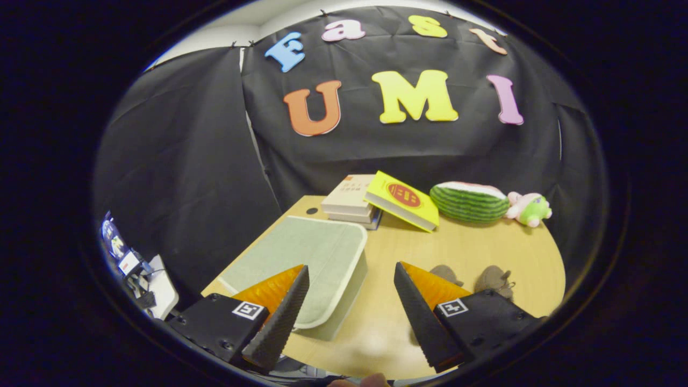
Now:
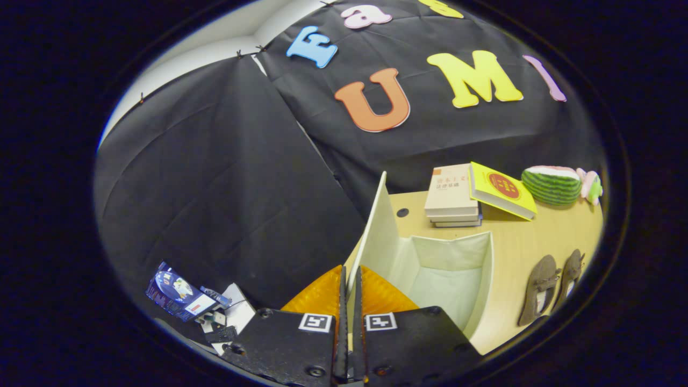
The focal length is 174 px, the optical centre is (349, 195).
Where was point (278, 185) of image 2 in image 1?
[213, 168]
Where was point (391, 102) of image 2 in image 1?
[325, 111]
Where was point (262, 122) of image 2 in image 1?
[220, 110]
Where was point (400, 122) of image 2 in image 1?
[328, 130]
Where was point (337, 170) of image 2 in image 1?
[269, 165]
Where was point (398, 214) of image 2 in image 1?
[307, 211]
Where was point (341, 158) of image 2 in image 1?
[273, 156]
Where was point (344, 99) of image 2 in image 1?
[290, 103]
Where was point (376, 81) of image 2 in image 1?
[320, 91]
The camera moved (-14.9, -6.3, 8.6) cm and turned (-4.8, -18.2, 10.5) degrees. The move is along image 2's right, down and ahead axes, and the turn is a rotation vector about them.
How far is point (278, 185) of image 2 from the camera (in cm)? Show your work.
Same point in image 1: (213, 168)
Lens distortion: too large to triangulate
Depth ~ 77.5 cm
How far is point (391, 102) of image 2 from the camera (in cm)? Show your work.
Same point in image 1: (325, 111)
Lens distortion: too large to triangulate
Depth ~ 61.6 cm
